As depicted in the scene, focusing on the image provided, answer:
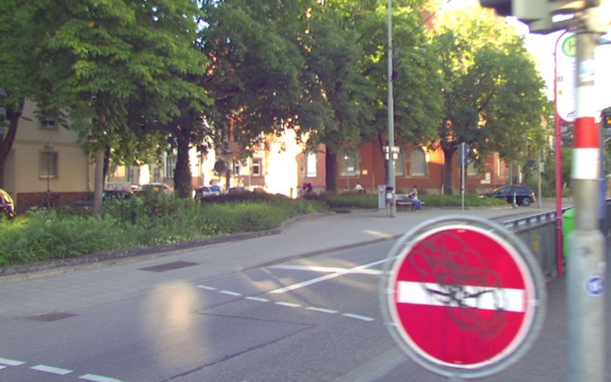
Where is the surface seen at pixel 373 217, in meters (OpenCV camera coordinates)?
(2.38, 0.90, 21.83)

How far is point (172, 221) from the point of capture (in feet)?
50.2

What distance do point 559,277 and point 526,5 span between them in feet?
20.5

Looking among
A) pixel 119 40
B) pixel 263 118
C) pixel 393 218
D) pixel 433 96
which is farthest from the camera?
pixel 433 96

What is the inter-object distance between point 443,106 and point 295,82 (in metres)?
13.5

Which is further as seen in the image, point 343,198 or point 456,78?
point 456,78

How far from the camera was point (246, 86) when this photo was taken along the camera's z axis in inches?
862

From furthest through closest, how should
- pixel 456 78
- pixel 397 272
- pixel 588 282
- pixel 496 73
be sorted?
pixel 496 73 → pixel 456 78 → pixel 397 272 → pixel 588 282

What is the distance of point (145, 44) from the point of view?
14158 mm

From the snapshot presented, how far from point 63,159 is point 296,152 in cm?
2256

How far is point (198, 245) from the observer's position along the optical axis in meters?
13.8

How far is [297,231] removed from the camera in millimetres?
16624

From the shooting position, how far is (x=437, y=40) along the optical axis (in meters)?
32.0

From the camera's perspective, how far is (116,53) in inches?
570

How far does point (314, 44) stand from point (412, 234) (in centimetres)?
996

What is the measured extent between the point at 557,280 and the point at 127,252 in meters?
8.13

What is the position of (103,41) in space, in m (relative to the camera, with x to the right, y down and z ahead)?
(-4.60, -3.31, 13.91)

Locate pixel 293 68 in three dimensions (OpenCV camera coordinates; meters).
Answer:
(-0.42, -4.10, 21.29)

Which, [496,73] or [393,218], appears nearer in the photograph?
[393,218]

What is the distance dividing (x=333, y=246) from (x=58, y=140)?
1141 inches

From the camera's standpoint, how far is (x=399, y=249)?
1365cm

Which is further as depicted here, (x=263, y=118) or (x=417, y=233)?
(x=263, y=118)

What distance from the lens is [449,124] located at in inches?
1454
